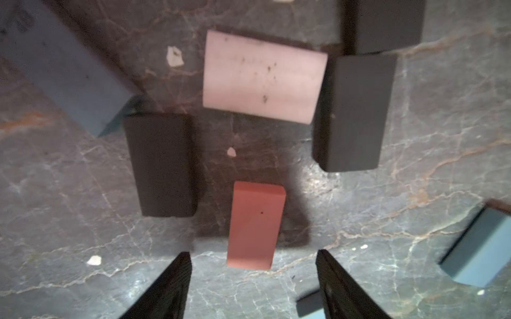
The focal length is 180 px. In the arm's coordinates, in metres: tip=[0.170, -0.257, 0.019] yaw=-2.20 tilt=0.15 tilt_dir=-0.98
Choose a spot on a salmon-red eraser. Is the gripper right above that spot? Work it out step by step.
Salmon-red eraser: pixel (255, 225)
Spot straight below the gripper: (253, 259)
Gap right in the picture ≈ 0.001 m
Gap up in the picture ≈ 0.021 m
Picture right, in the arm's axes = (cos(yaw), sin(yaw)) = (cos(-2.20), sin(-2.20)) = (-0.589, -0.808)
Picture up, in the arm's axes = (-sin(yaw), cos(yaw)) = (0.808, -0.589)
Move = gap right × picture right + gap up × picture up = 0.001 × (-0.589, -0.808) + 0.021 × (0.808, -0.589) = (0.016, -0.013) m
New position = tip + move = (0.170, -0.257) + (0.016, -0.013) = (0.186, -0.270) m
Distance to move = √(0.016² + (-0.013)²) = 0.021 m
Lined up (within 0.02 m)? 0.021 ≥ 0.02, so no
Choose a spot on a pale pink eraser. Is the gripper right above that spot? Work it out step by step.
Pale pink eraser: pixel (262, 77)
Spot straight below the gripper: (253, 259)
Gap right in the picture ≈ 0.004 m
Gap up in the picture ≈ 0.083 m
Picture right, in the arm's axes = (cos(yaw), sin(yaw)) = (cos(-2.20), sin(-2.20)) = (-0.589, -0.808)
Picture up, in the arm's axes = (-sin(yaw), cos(yaw)) = (0.808, -0.589)
Move = gap right × picture right + gap up × picture up = 0.004 × (-0.589, -0.808) + 0.083 × (0.808, -0.589) = (0.065, -0.052) m
New position = tip + move = (0.170, -0.257) + (0.065, -0.052) = (0.235, -0.309) m
Distance to move = √(0.065² + (-0.052)²) = 0.083 m
Lined up (within 0.02 m)? 0.083 ≥ 0.02, so no
